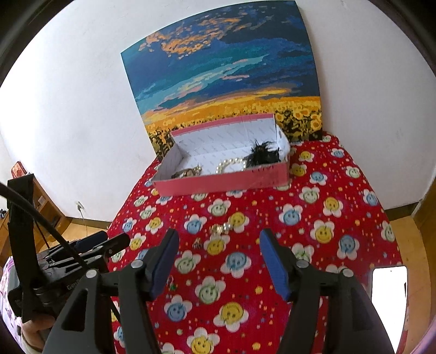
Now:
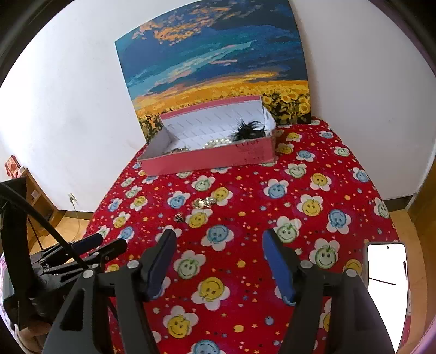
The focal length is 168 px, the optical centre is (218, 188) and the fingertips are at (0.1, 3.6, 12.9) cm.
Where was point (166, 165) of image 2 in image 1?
[181, 187]
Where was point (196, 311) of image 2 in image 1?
[218, 332]
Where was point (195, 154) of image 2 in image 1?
[210, 178]
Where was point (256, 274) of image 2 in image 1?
[273, 299]
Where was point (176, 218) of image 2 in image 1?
[195, 244]
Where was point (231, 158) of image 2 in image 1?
[247, 183]
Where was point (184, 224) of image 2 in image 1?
[202, 250]
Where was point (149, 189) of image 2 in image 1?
[164, 211]
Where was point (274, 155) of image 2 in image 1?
[288, 177]
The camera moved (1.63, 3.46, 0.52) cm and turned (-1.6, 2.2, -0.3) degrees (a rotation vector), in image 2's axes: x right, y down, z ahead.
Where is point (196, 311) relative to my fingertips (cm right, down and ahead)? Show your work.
Same point in image 1: (218, 332)
Lens distortion: too large to triangulate
Depth by eye ≈ 14.1 cm
Right of the camera ≈ -2.3 cm
Down from the camera ≈ 12.9 cm
From the fingertips = (right, down, depth) − fingertips = (-2.3, 12.9, 14.1) − (0.1, 3.6, 12.9) = (-2.4, 9.3, 1.2) cm
Between the fingers? no
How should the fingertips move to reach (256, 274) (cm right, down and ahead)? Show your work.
Same point in image 1: (273, 299)
Lens distortion: too large to triangulate
Depth by eye ≈ 15.9 cm
Right of the camera ≈ 4.1 cm
Down from the camera ≈ 9.2 cm
From the fingertips = (right, down, depth) − fingertips = (4.1, 9.2, 15.9) − (0.1, 3.6, 12.9) = (4.0, 5.6, 3.0) cm
Between the fingers? no
